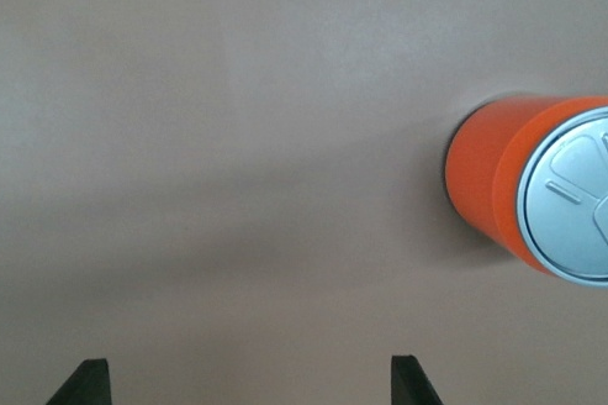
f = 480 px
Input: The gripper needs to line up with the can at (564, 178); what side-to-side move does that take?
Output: 10.3 inches to the right
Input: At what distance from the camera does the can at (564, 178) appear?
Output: 16.5 inches
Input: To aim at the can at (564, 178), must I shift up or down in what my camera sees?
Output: Up
